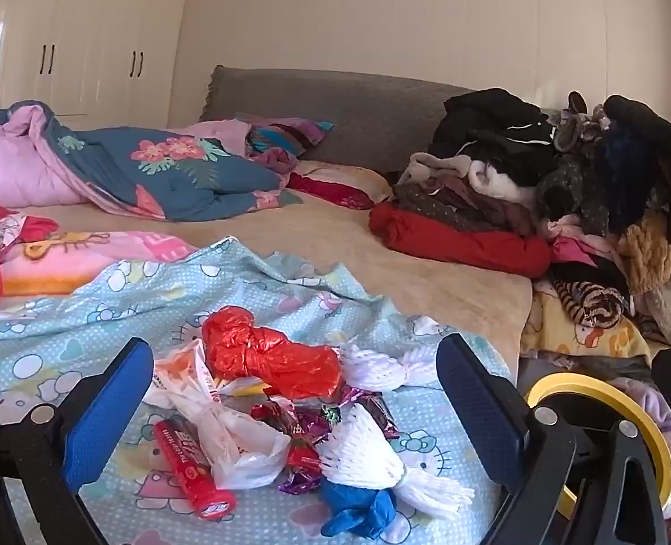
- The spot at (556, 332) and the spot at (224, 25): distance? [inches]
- 111.6 in.
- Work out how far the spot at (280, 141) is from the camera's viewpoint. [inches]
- 61.9 in.
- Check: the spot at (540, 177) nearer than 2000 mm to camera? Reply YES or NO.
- YES.
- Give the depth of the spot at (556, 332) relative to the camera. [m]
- 0.807 m.
